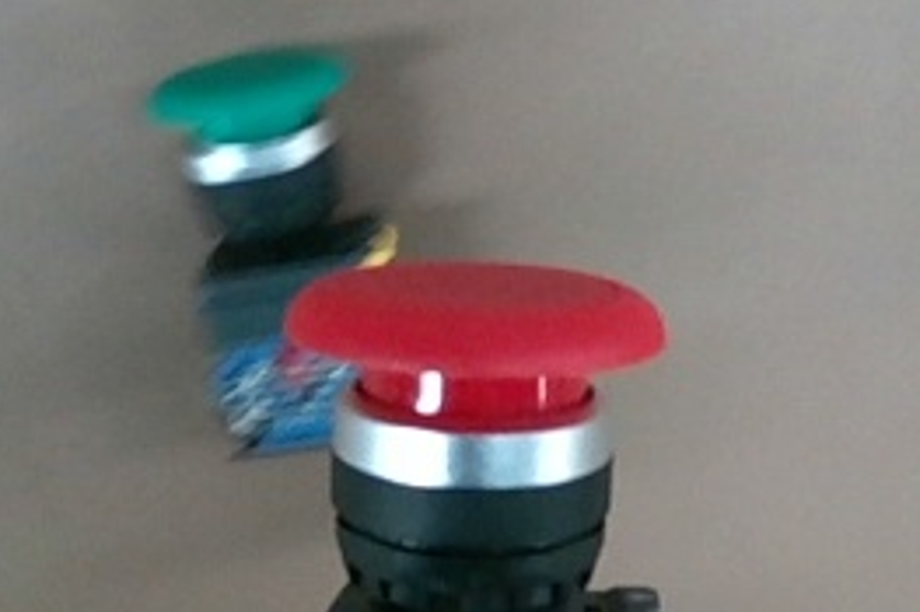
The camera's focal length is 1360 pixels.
toward the green-capped button seen at 253,96, the camera-relative depth direction for the red button seen at 473,347: farther
To reach the horizontal middle of the picture, the green-capped button seen at 253,96 must slide right.
Which way the green-capped button seen at 253,96 moves to reach the red button seen at 473,347, left or right in the image: right.
Along the image's vertical axis, the red button seen at 473,347 is displaced from the green-capped button seen at 253,96 in this direction: down.
